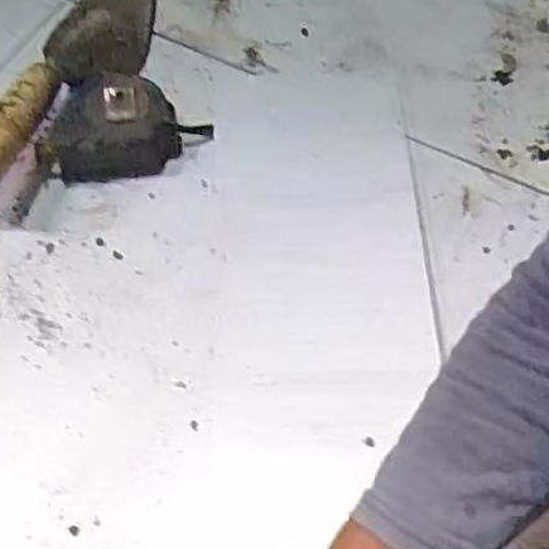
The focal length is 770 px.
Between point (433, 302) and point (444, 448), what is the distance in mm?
226

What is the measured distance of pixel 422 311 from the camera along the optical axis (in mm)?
571

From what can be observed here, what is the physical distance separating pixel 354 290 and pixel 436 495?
0.249 m

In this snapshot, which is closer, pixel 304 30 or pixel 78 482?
pixel 78 482

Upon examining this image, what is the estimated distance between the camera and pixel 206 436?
1.746ft

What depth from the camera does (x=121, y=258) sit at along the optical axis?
0.605 m

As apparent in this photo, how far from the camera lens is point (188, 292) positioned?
588 mm

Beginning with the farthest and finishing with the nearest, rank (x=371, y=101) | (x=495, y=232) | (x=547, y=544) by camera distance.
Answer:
(x=371, y=101) > (x=495, y=232) > (x=547, y=544)

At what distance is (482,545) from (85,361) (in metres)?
0.319

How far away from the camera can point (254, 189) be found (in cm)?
62.1

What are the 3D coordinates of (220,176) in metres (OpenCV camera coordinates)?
(-0.044, -0.081, 0.634)

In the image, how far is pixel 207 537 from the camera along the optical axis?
50.1 centimetres

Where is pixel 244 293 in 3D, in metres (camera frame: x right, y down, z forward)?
(-0.022, 0.014, 0.587)

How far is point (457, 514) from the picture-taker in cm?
35.3

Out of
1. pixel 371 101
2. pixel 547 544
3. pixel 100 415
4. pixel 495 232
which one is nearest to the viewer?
pixel 547 544

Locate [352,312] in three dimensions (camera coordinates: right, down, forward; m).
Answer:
(0.059, 0.028, 0.575)

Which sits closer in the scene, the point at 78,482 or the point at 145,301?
the point at 78,482

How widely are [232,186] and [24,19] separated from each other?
309mm

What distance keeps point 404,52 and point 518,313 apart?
0.414 metres

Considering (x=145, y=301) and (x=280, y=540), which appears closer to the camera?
(x=280, y=540)

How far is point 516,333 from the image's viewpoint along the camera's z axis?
0.364 m

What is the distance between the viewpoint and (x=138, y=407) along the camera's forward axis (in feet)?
1.799

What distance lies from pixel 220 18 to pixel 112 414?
408 mm
